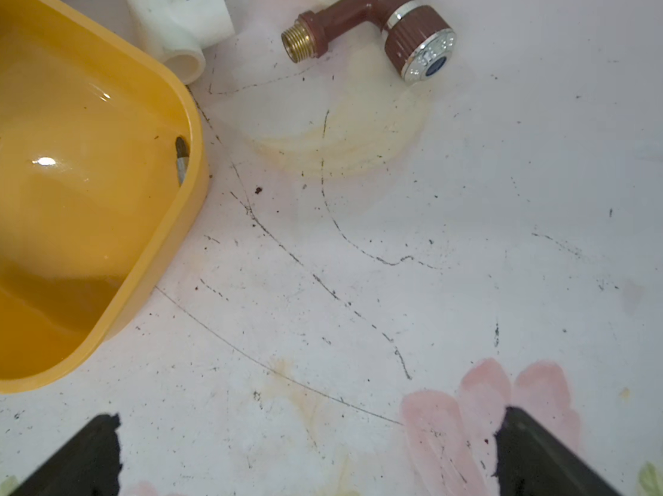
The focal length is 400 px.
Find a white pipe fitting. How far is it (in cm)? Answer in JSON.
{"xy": [180, 14], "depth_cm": 24.1}
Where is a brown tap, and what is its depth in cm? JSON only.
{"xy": [419, 34], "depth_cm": 23.6}
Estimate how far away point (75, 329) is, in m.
0.241
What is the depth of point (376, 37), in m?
0.276
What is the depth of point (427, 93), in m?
0.269
